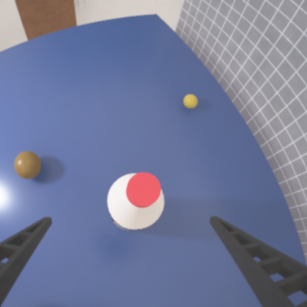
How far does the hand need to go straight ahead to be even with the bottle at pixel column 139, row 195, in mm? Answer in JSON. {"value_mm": 60}
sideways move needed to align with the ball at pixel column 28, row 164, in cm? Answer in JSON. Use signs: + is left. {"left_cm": 19.1}
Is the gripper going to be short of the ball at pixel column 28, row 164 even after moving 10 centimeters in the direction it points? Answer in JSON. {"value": true}
